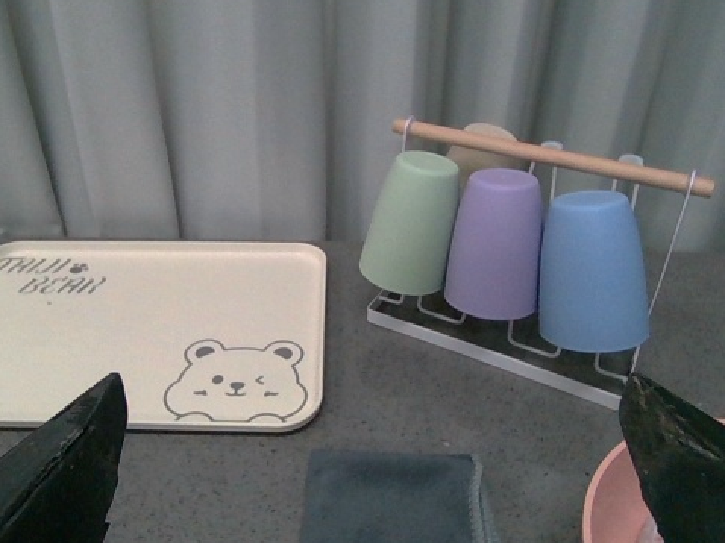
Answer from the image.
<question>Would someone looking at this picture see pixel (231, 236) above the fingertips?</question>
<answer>yes</answer>
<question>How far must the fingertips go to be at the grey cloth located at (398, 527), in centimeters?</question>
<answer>approx. 31.5 centimeters</answer>
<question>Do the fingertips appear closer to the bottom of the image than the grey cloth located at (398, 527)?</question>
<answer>no</answer>
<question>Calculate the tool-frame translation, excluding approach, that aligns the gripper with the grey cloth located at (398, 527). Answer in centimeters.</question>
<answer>right: 4.4 centimeters, down: 26.5 centimeters</answer>
